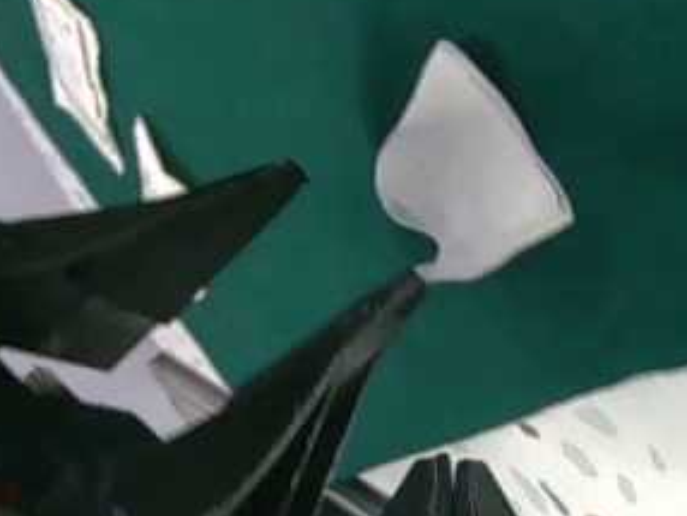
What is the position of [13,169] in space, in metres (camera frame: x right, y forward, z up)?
(-0.257, 0.792, 0.068)

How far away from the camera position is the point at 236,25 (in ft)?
1.032

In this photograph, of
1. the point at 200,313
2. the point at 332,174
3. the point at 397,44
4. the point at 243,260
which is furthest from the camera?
the point at 200,313

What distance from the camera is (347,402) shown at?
253 mm

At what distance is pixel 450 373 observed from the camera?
31.9 cm

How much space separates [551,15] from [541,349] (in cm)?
10.2

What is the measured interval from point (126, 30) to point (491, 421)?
0.223 m

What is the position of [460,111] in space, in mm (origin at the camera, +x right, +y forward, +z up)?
(27, 222, 34)

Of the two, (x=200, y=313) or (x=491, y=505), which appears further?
(x=200, y=313)

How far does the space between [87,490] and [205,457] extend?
0.099 ft

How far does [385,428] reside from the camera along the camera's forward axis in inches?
16.21

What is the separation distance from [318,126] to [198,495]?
0.494ft

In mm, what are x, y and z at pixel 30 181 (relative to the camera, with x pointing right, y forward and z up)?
(-247, 798, 59)

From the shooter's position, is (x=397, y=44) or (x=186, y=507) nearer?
(x=186, y=507)

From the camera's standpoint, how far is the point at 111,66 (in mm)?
453

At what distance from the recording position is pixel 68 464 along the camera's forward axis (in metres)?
0.195

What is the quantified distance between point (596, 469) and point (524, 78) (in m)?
0.133

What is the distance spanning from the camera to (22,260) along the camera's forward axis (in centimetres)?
20.9

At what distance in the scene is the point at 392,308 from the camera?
237 mm

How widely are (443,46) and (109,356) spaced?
121 millimetres

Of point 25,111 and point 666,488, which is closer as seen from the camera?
point 666,488

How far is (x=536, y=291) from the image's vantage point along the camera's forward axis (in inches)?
9.54

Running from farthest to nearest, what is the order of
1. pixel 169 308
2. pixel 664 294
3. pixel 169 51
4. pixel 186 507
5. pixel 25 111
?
1. pixel 25 111
2. pixel 169 51
3. pixel 169 308
4. pixel 664 294
5. pixel 186 507
